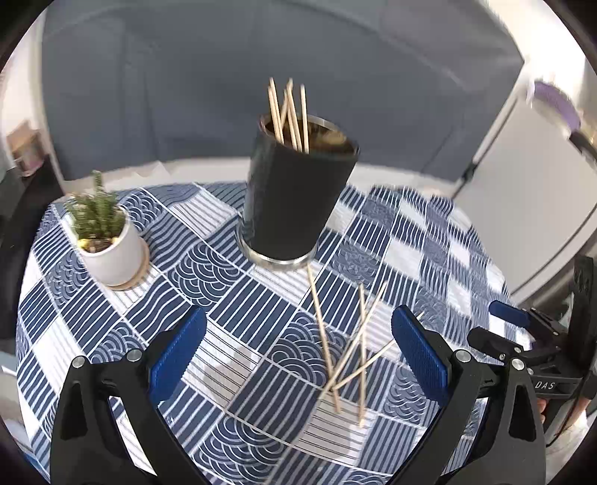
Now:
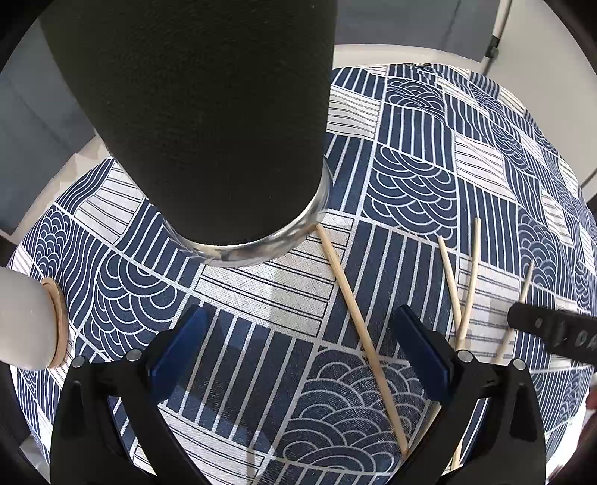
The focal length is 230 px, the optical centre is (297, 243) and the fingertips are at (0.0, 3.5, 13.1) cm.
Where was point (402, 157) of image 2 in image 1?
[355, 245]
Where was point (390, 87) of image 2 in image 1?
[364, 205]
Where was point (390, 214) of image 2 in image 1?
[340, 268]
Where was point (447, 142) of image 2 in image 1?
[385, 243]
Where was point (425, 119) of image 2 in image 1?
[376, 228]
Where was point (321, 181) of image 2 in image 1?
[314, 246]
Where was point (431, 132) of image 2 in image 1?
[377, 236]
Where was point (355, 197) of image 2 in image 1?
[326, 257]
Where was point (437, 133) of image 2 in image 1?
[380, 237]
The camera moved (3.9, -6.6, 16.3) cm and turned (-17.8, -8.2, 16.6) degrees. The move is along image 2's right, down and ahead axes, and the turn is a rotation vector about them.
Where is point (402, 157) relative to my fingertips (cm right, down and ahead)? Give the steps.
In image 1: (355, 245)
Lens distortion: too large to triangulate
Depth ≈ 15.8 cm
Right of the camera ≈ 8.2 cm
Down from the camera ≈ -6.7 cm
From the fingertips = (right, down, depth) - fingertips = (8.2, -6.7, 15.8) - (0.0, 3.5, 13.1) = (8.2, -10.2, 2.7) cm
Between the fingers? no
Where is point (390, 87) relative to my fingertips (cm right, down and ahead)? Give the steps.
In image 1: (364, 205)
Lens distortion: too large to triangulate
Depth ≈ 20.2 cm
Right of the camera ≈ 10.6 cm
Down from the camera ≈ -17.9 cm
From the fingertips = (right, down, depth) - fingertips = (10.6, -17.9, 20.2) - (0.0, 3.5, 13.1) = (10.6, -21.4, 7.1) cm
Between the fingers? no
